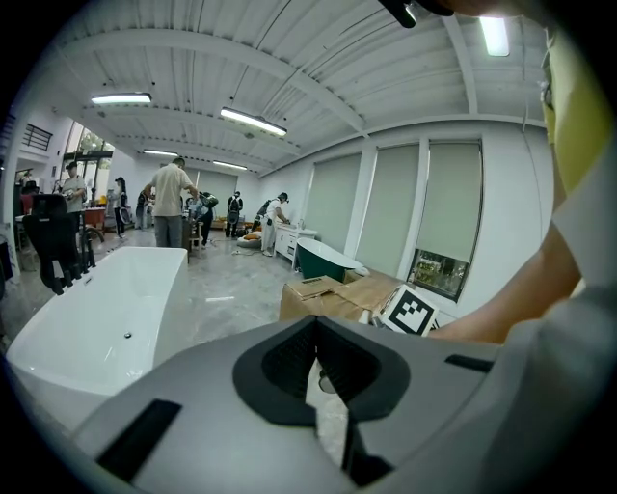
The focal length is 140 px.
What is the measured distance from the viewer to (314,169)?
11.362 feet

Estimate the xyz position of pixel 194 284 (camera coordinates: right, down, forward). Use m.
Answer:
(-1.536, 0.493, 1.574)

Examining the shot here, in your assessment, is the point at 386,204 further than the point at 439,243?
Yes

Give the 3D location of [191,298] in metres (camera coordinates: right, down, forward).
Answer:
(-1.345, 0.583, 1.305)

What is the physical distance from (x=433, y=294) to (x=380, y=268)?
856 mm

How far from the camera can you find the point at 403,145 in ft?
5.969

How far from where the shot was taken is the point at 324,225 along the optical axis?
3.178 m

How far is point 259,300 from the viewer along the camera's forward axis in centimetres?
164.2

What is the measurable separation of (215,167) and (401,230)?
5819 mm

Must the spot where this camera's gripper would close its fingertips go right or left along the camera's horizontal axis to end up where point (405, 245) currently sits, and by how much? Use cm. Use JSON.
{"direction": "right", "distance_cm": 127.0}

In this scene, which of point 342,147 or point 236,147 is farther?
point 236,147

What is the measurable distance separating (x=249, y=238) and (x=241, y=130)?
2.682m

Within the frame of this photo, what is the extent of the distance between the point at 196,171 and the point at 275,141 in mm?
3395

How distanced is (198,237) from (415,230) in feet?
11.738

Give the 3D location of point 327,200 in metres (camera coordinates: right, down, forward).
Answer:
(0.343, -1.025, 3.125)

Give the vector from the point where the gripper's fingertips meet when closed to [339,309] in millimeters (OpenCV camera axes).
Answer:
(161, 325, 720)

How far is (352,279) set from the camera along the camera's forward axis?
1632 mm

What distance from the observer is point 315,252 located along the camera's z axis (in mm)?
2602

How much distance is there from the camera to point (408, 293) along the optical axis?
0.581 ft

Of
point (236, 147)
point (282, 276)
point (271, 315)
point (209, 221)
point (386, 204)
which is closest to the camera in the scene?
point (271, 315)

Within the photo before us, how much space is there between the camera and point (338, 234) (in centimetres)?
286.4

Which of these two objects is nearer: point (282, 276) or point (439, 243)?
point (439, 243)

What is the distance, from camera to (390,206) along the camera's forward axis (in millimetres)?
2042

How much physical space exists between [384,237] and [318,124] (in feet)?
7.995

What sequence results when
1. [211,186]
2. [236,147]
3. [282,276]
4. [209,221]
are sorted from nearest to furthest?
[282,276], [209,221], [236,147], [211,186]

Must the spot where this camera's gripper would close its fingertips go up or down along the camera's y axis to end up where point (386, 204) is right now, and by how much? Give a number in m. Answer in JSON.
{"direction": "up", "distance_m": 0.722}

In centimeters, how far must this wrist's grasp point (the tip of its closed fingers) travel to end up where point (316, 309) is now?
90.8
